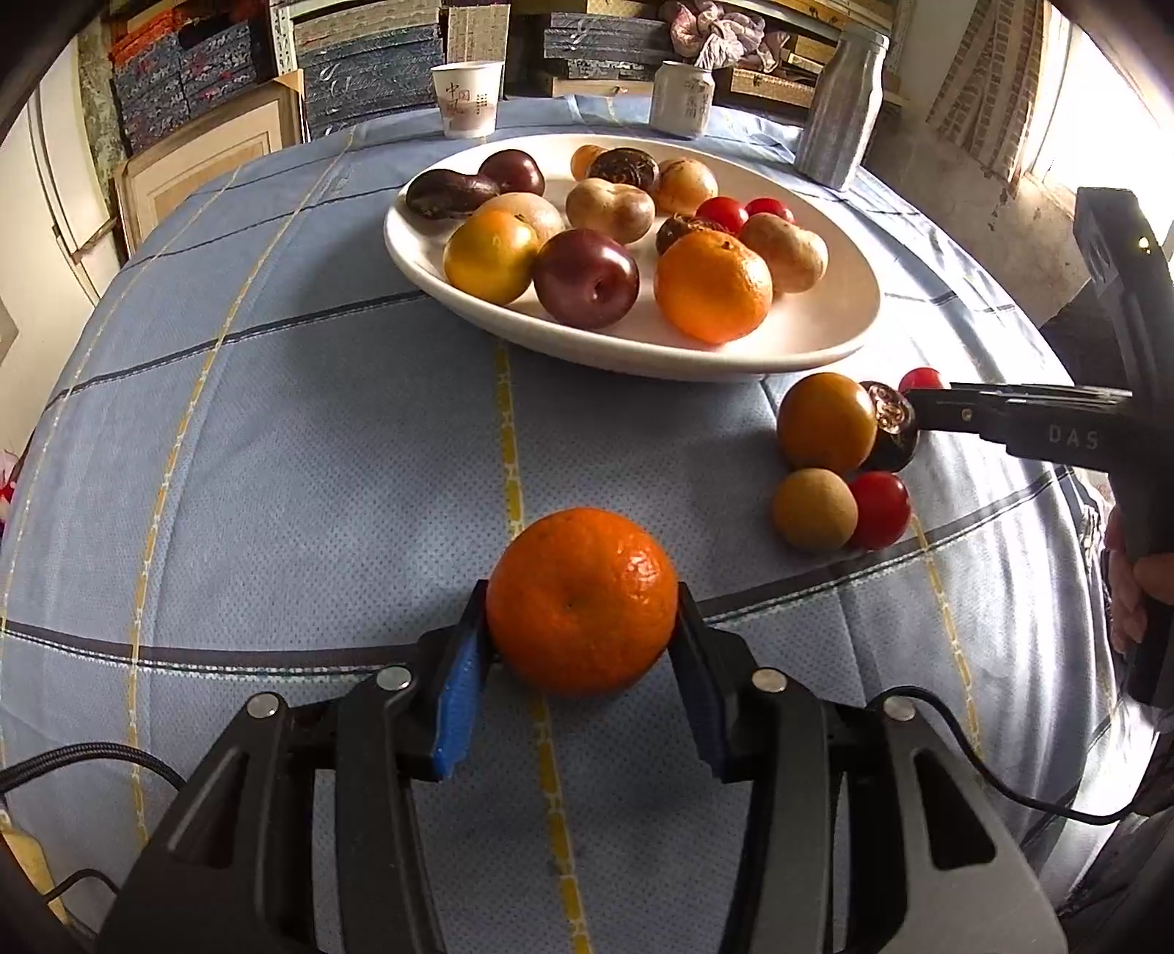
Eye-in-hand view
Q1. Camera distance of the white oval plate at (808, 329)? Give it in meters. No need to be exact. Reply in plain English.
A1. The white oval plate at (808, 329) is at a depth of 0.18 m.

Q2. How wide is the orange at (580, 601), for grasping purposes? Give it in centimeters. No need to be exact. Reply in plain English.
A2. The real-world width of the orange at (580, 601) is close to 5 cm.

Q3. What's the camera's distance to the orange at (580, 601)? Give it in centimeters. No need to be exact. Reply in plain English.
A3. The orange at (580, 601) has a depth from the camera of 10 cm.

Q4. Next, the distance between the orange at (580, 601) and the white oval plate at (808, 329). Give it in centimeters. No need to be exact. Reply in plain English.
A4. Between the orange at (580, 601) and the white oval plate at (808, 329), the distance is 17 cm.

